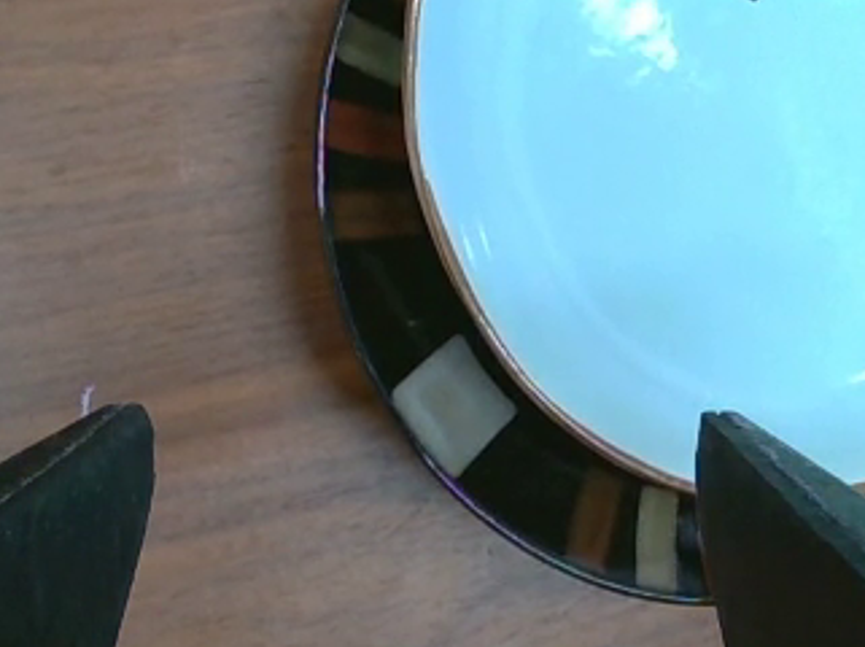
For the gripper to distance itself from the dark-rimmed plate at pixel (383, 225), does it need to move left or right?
right

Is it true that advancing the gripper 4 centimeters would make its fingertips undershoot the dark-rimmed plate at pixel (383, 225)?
yes

